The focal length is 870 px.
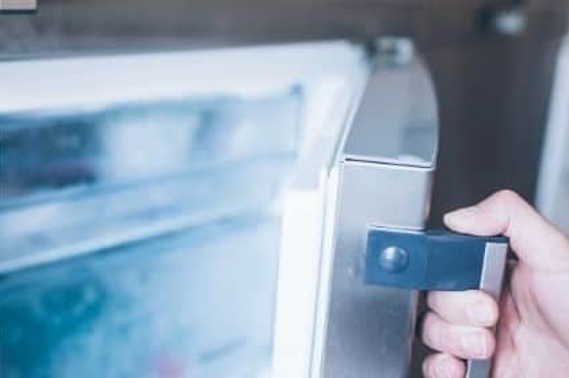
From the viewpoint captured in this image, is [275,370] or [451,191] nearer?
[275,370]

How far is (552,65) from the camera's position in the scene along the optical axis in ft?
5.51

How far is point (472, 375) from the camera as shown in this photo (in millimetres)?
489

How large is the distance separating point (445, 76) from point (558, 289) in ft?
2.12

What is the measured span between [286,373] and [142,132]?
58 cm

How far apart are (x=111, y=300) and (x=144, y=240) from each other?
138 millimetres

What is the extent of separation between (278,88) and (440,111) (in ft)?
1.37

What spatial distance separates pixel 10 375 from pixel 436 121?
2.07 ft

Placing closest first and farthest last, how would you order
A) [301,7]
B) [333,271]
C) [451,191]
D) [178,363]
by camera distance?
[333,271] → [301,7] → [178,363] → [451,191]

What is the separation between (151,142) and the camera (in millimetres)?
1004

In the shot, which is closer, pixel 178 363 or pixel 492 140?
pixel 178 363

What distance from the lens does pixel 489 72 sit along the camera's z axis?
1.43 metres

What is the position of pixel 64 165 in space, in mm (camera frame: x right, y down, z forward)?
(-231, -24, 905)

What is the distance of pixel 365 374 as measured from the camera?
45 centimetres

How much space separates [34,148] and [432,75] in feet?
2.11

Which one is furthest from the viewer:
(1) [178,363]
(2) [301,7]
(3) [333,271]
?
(1) [178,363]

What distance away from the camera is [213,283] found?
44.6 inches

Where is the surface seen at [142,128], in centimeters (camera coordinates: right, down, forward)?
(-16, -7, 99)

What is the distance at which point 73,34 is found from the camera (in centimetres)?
64

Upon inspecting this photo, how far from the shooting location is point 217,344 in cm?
118

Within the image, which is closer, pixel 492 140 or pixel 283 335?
pixel 283 335

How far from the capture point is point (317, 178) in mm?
467

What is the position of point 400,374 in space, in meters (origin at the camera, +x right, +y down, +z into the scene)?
(0.06, 0.10, 0.46)
